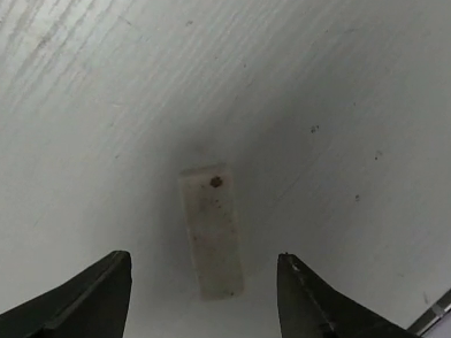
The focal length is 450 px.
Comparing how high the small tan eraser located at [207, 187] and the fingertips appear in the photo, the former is higher.
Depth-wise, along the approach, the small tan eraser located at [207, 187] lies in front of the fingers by 30 mm.
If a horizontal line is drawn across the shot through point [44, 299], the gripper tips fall above it.
